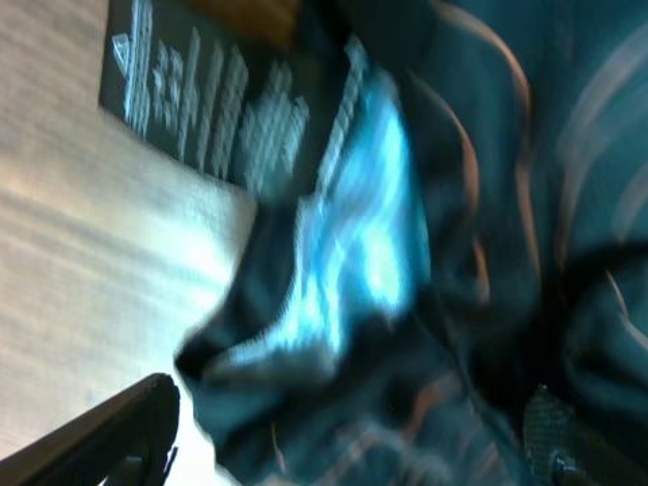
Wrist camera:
Input: For this image, determine the depth of the spot at 312,261. Use millimetres.
Output: 103 millimeters
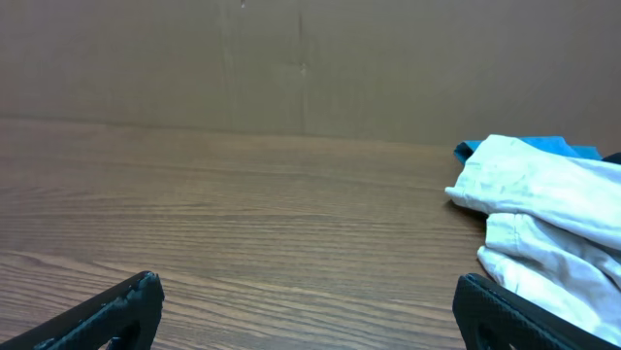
Input: For this image, determine the depth of the spot at 213,88. Use millimetres.
Output: 615 millimeters
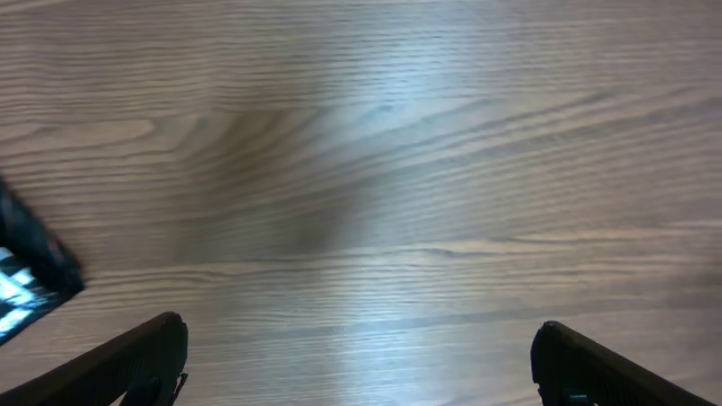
Input: For this image, determine the depth of the spot at 70,47. Use millimetres.
Output: 270 millimeters
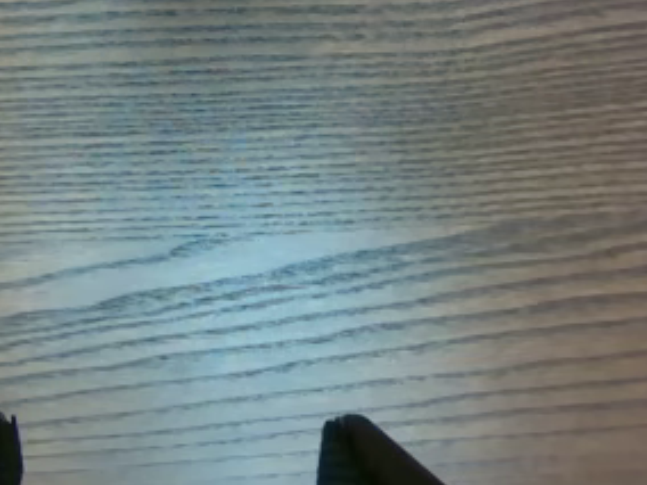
Input: For this image, determine the depth of the spot at 427,454. Use millimetres.
Output: 251 millimeters
